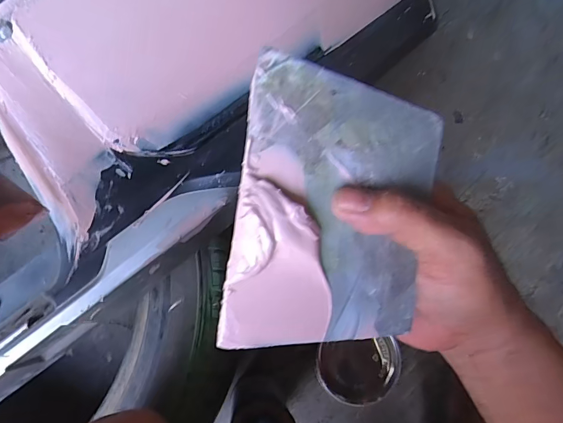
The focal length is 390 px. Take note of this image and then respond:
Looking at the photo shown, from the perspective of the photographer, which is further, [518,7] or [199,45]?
[518,7]

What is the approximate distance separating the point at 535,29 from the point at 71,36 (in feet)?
3.739

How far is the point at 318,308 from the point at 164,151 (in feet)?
0.679

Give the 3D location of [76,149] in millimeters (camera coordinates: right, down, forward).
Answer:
(-160, -48, 305)

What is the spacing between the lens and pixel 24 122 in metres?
0.291

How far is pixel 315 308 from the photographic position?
19.6 cm

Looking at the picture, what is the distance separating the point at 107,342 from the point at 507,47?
3.622 ft

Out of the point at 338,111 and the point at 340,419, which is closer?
the point at 338,111

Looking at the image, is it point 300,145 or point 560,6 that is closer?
point 300,145

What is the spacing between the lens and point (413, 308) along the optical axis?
203 millimetres

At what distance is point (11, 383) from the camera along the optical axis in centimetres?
37.5

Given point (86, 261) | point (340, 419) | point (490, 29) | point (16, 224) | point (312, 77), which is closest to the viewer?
point (312, 77)

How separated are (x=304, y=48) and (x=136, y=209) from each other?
206mm

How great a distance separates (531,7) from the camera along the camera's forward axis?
41.52 inches

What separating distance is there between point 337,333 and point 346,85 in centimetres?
12.4

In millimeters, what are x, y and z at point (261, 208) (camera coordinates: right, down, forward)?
(-9, -1, 184)

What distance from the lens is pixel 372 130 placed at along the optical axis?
199 mm

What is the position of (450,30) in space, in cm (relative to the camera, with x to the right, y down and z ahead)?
(42.2, -45.2, 97.9)

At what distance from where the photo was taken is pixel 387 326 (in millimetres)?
203

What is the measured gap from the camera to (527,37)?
0.985 m

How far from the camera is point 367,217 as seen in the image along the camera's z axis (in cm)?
18.5

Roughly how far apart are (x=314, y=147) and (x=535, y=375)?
0.168 m

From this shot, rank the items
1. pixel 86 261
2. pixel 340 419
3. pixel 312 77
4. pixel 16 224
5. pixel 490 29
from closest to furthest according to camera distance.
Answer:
pixel 312 77
pixel 16 224
pixel 86 261
pixel 340 419
pixel 490 29
